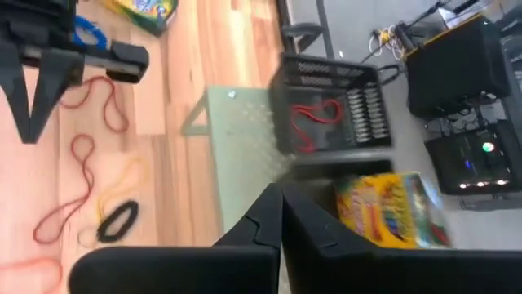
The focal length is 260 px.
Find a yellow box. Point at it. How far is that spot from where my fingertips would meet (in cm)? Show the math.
Where the fingertips would meet: at (284, 193), depth: about 10.9 cm
Yellow box: at (388, 202), depth: about 26.8 cm
Forward = object depth - fingertip depth = 26.8 - 10.9 = 15.9 cm
Right of the fingertips: about 12.2 cm
Down from the fingertips: about 3.7 cm
Distance = sqrt(forward^2 + right^2 + down^2) = sqrt(15.9^2 + 12.2^2 + 3.7^2) = 20.4 cm
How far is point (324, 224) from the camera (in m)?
0.069
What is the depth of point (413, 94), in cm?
221.8
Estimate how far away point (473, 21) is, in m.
1.906
